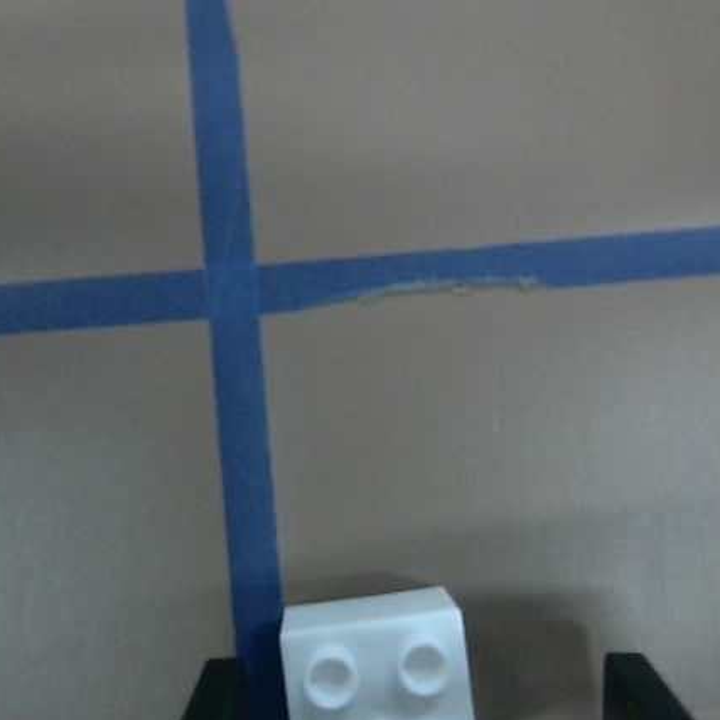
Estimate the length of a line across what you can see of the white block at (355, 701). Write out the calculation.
True span ≈ 3.3 cm
Endpoints: (288, 710), (469, 688)
Span in the image = √((469 − 288)² + (710 − 688)²) = 182 px
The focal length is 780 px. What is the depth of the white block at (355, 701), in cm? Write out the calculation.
Depth = focal length × true span ÷ span in the image = 780 × 3.3 ÷ 182 = 14.1 cm
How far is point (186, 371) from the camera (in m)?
0.162
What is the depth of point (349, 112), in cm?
16.6
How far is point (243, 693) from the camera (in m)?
0.144
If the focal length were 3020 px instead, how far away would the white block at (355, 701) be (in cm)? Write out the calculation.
Depth = focal length × true span ÷ span in the image = 3020 × 3.3 ÷ 182 = 54.8 cm
